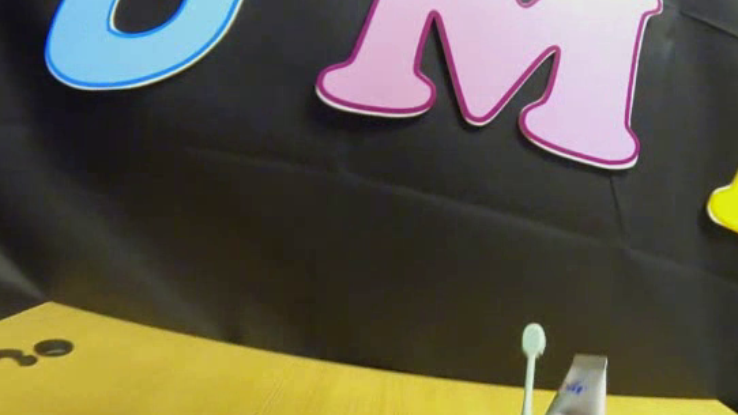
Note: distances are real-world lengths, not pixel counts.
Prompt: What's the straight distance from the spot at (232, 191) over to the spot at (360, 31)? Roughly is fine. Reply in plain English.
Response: The spot at (232, 191) and the spot at (360, 31) sit about 234 mm from each other.

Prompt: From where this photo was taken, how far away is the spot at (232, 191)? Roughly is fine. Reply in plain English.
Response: The depth of the spot at (232, 191) is 471 mm.

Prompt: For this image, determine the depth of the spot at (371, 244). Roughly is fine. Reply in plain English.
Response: From where the picture was taken, the spot at (371, 244) is about 470 mm away.

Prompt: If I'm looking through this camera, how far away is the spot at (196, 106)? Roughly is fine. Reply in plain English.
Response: From the viewpoint of this photo, the spot at (196, 106) is 444 mm away.

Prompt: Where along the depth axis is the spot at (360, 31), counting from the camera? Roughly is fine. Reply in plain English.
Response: The depth of the spot at (360, 31) is 422 mm.

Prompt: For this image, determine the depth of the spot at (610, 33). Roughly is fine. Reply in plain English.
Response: Relative to the camera, the spot at (610, 33) sits at a depth of 411 mm.

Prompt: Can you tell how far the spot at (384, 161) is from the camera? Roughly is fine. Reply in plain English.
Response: The spot at (384, 161) sits 448 mm from the camera.

